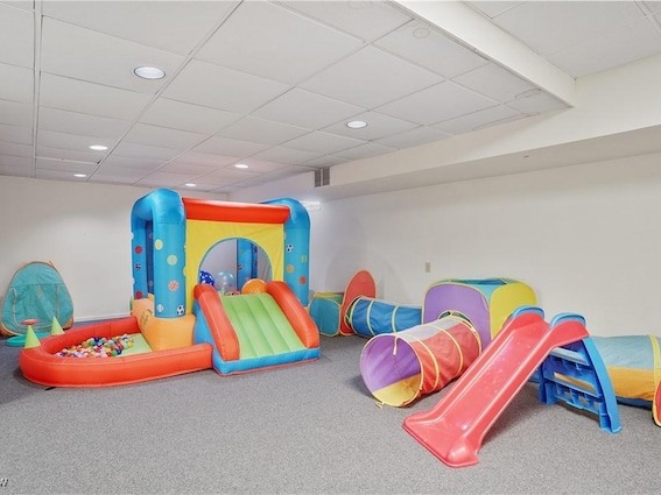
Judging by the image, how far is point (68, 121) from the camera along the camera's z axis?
3.57m

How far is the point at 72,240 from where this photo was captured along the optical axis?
6.80m

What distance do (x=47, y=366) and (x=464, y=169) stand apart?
469 centimetres

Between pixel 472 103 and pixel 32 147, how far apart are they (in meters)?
4.76

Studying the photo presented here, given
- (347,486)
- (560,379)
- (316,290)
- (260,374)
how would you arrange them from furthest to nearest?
(316,290)
(260,374)
(560,379)
(347,486)

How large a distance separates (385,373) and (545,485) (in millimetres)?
1600

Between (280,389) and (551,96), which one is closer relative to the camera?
(551,96)

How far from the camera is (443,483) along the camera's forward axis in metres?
2.31

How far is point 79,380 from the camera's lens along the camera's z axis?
3.63 meters

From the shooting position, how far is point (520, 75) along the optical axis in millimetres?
2652

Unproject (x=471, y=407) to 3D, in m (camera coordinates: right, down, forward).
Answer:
(1.00, 1.13, 2.83)

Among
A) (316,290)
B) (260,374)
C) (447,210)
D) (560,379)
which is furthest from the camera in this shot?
(316,290)

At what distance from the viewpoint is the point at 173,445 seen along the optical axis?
8.69 feet

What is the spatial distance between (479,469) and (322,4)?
9.15 feet

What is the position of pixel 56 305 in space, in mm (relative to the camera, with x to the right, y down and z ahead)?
(-4420, 940, 6210)

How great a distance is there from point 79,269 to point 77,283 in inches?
9.8

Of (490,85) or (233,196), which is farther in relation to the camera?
(233,196)

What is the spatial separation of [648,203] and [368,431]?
326 centimetres

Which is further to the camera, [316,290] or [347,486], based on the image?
[316,290]

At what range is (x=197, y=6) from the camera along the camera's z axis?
194cm

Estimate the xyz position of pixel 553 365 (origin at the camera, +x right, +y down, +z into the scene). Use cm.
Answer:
(187, 99, 340)

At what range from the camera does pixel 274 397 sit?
3511 millimetres

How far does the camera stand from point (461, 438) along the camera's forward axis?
261cm
